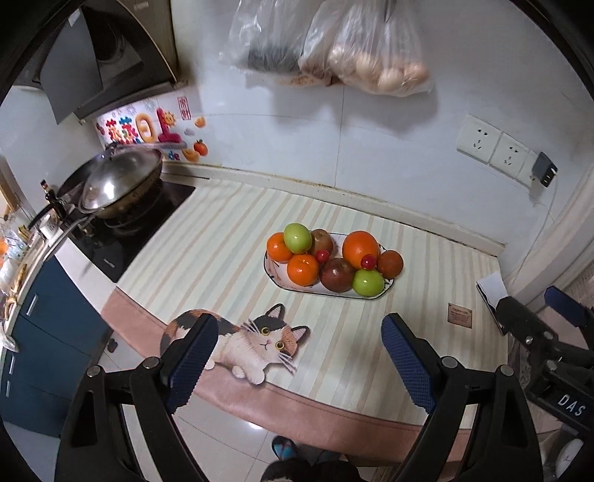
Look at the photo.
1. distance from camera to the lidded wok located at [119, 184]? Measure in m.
0.457 m
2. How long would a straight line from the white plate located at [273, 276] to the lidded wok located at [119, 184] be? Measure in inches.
19.4 in
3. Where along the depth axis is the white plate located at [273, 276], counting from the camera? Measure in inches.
17.9 in
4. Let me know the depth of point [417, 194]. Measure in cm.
50.7 cm
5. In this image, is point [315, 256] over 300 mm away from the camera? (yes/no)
yes
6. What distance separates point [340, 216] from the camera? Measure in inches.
23.3 in
